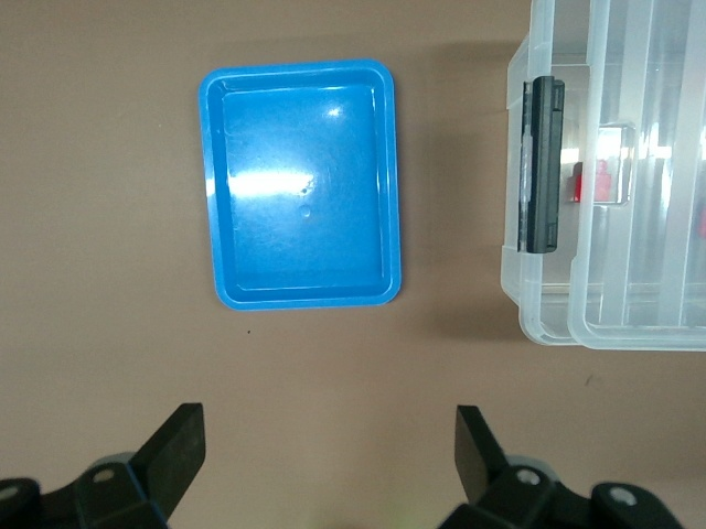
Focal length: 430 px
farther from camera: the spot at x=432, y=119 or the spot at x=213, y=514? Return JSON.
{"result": "spot at x=213, y=514"}
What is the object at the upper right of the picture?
It is a clear plastic storage container with a dark latch.
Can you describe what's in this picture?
An empty blue tray and a clear plastic container with a dark latch sit on a tan surface, with two black gripper fingers at the bottom of the view.
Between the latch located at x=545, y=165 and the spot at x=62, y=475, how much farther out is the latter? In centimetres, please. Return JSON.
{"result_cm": 24.7}
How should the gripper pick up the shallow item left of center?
Grip it by its raised rim.
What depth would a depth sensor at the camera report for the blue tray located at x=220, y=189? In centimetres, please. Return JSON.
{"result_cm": 60.7}
